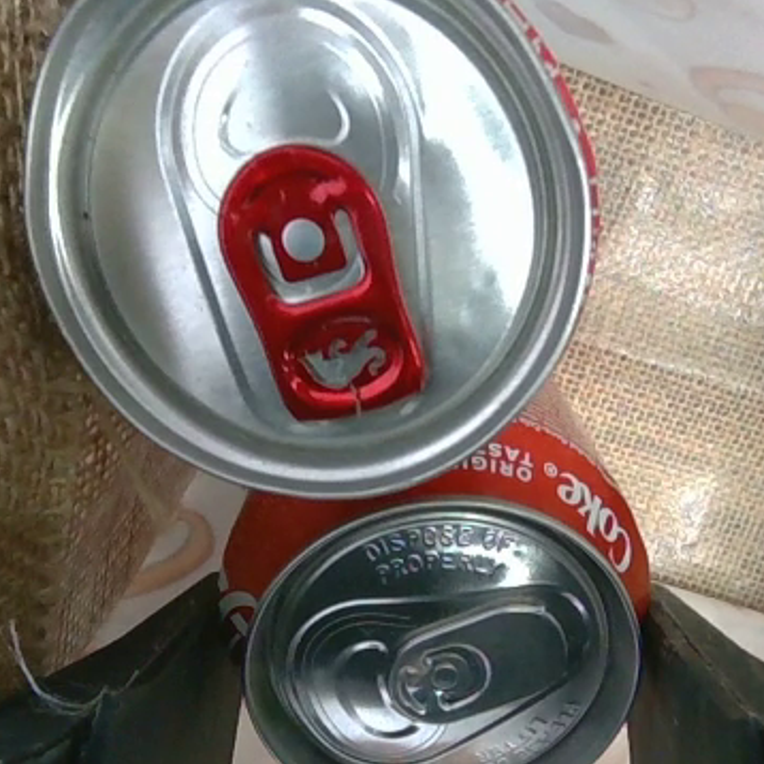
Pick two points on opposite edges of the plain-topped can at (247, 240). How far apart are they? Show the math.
Real span ≈ 5.1 cm
Edge pixels: (30, 240), (594, 240)
Span in the image = 594 − 30 = 564 px
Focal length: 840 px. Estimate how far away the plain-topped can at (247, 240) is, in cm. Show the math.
Distance = focal length × real span / span in the image = 840 × 5.1 / 564 = 7.6 cm
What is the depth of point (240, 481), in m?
0.09
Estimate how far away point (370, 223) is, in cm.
7.4
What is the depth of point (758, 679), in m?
0.10
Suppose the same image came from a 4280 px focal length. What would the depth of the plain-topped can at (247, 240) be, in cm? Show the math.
Distance = focal length × real span / span in the image = 4280 × 5.1 / 564 = 38.7 cm
